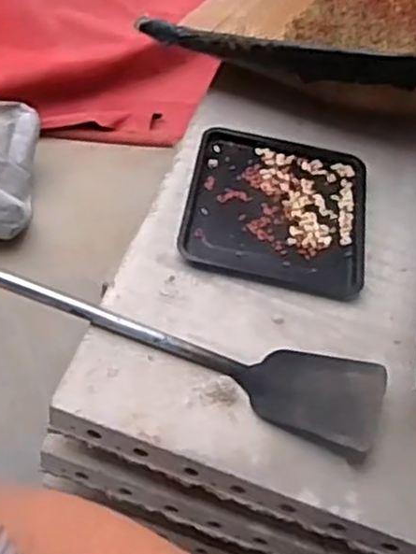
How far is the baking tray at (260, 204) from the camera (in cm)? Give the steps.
Endpoints: (187, 194), (364, 232)
Physical size ≈ 27.5 cm
Apparent size = sqrt((364 - 187)^2 + (232 - 194)^2) = 181 px
Focal length ≈ 720 px
Distance = focal length * physical size / apparent size = 720 * 27.5 / 181 = 109.4 cm
